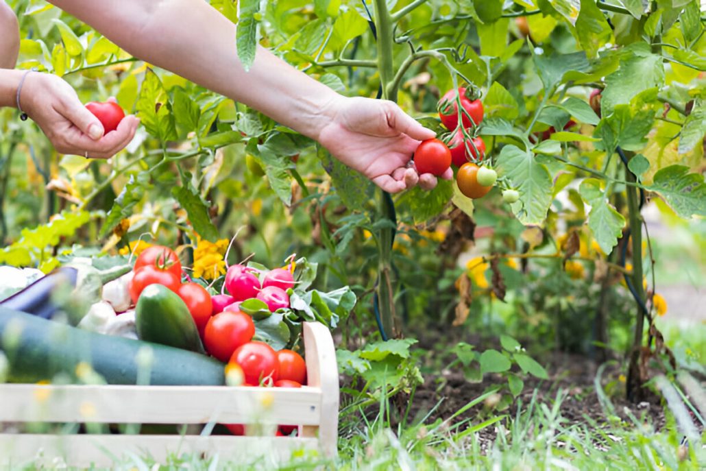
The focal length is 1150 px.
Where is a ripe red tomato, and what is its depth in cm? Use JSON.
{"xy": [228, 334], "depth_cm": 133.6}
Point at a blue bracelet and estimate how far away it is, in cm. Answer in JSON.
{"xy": [19, 90], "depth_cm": 145.5}
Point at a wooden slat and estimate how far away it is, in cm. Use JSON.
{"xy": [323, 381], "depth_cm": 123.5}
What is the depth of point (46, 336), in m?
1.238
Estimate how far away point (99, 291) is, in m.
1.389
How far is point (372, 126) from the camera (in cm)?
145.6
